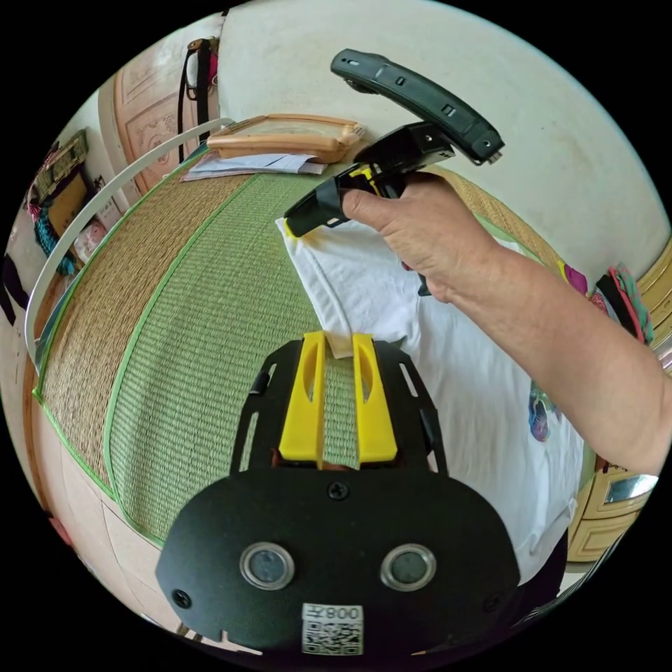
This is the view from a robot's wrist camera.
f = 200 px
Depth of point x=264, y=314 from the viewer? Measure in centimetres. No need to be exact.

19 centimetres

how far is point x=264, y=314 from point x=247, y=367 in real life
Measure in centimetres. No need to be exact.

6 centimetres

Who is nearer to the camera, point x=484, y=388 or point x=247, y=367?

point x=247, y=367

Give me the depth of point x=255, y=215. Measure in centimetres. No need to be exact.

24 centimetres

Check whether point x=376, y=201 lies at a greater depth than point x=414, y=292. Reply YES or NO.

NO

please estimate depth for point x=206, y=218
Measure in centimetres. No need to be exact.

23 centimetres

